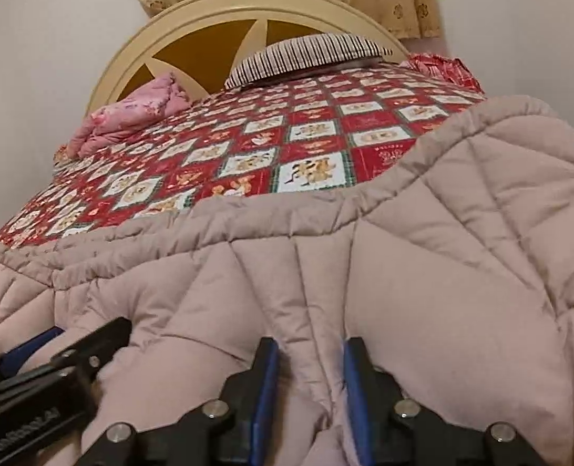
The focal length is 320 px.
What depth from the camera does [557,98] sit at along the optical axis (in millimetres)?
1050

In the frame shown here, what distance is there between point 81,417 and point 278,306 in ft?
0.307

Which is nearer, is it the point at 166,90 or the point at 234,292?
the point at 234,292

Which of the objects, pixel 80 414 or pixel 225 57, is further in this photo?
pixel 225 57

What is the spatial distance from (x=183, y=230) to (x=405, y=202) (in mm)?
118

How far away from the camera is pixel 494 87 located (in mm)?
1424

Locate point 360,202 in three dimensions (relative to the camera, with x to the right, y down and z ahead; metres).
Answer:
(0.037, -0.016, 0.161)

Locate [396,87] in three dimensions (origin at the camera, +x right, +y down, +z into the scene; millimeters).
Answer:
(254, -356, 692)

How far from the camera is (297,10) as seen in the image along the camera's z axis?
4.203 ft

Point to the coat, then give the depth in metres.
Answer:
(474, 277), 0.102 metres

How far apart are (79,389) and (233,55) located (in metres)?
1.640

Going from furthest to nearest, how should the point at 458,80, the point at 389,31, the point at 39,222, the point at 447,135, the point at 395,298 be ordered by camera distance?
the point at 389,31 > the point at 458,80 > the point at 39,222 > the point at 447,135 > the point at 395,298

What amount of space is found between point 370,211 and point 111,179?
66.2 cm

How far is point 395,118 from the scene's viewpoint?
1.600ft

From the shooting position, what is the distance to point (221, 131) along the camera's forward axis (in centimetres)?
66.0

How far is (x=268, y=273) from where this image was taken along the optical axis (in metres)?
0.140

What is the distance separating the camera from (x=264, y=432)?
0.230 ft

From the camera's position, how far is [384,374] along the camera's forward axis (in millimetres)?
88
